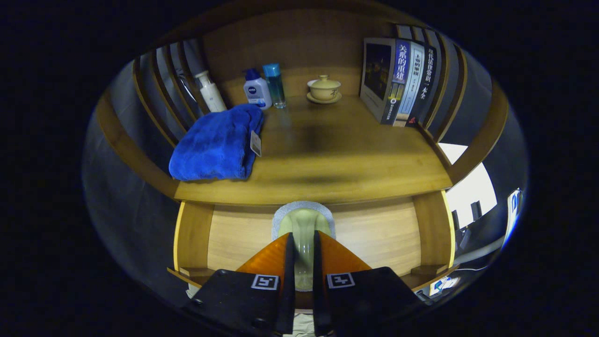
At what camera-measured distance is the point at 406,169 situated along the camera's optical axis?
209 mm

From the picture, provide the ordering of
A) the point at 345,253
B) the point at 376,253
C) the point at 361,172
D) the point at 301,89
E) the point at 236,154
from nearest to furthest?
the point at 345,253 → the point at 236,154 → the point at 361,172 → the point at 376,253 → the point at 301,89

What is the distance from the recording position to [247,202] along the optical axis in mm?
201

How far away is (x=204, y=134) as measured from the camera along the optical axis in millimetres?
219

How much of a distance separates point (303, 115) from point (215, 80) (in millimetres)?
296

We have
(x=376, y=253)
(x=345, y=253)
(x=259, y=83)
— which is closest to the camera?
(x=345, y=253)

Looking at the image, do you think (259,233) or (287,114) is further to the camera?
(287,114)

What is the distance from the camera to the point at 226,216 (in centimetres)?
30.6

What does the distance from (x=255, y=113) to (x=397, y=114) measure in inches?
10.87

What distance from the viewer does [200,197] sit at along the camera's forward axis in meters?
0.21

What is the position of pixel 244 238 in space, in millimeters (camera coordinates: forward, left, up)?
(276, 124, -152)

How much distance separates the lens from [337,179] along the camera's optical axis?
211 millimetres

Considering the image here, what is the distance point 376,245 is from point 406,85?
1.148 ft

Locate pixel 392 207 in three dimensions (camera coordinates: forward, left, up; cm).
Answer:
(28.7, -19.3, -8.2)

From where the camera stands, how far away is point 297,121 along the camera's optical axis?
0.30 meters

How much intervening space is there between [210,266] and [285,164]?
315mm

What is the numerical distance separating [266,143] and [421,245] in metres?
0.41

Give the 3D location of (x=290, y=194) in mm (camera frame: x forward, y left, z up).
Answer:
(204, 18, -30)

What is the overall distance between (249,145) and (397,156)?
24.5 cm

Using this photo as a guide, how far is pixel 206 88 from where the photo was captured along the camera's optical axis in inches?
9.61

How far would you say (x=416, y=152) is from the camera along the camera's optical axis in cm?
22.7

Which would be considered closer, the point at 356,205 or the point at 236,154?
the point at 236,154

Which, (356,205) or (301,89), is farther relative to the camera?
(301,89)
